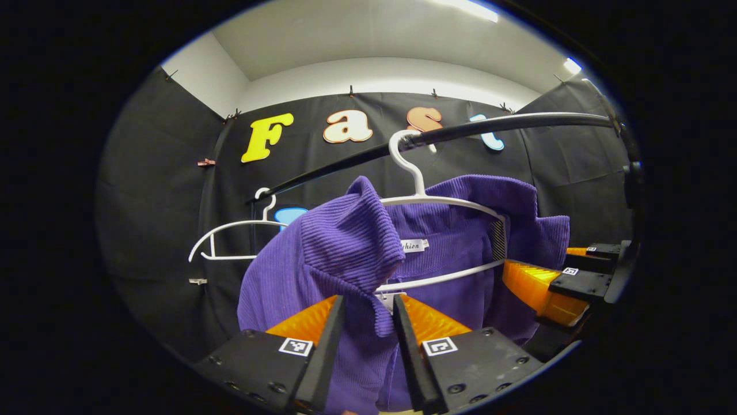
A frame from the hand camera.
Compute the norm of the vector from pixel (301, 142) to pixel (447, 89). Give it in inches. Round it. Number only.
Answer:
38
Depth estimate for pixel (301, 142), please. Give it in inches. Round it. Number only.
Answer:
30
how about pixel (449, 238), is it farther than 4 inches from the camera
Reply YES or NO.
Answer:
YES
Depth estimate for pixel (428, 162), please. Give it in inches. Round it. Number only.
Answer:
27
